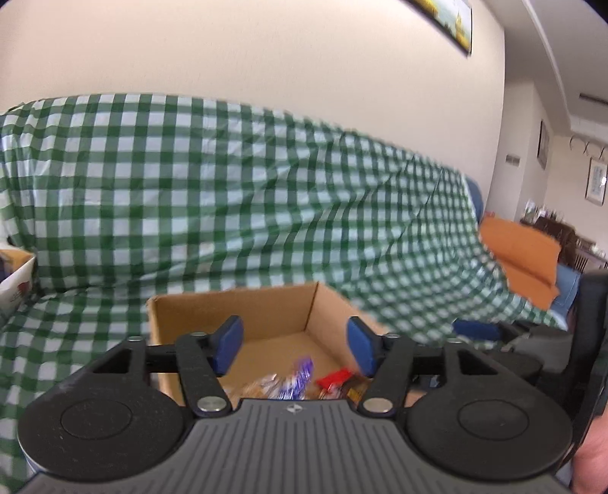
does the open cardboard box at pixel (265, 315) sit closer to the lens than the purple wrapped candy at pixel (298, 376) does No.
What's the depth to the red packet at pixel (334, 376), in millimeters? About 401 mm.
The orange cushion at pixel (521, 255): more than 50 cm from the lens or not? Yes.
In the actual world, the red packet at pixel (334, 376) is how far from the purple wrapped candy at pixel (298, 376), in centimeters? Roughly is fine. About 10 cm.
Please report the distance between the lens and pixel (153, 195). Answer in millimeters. About 513 mm.
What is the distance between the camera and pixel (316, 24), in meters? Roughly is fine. About 0.71 m.
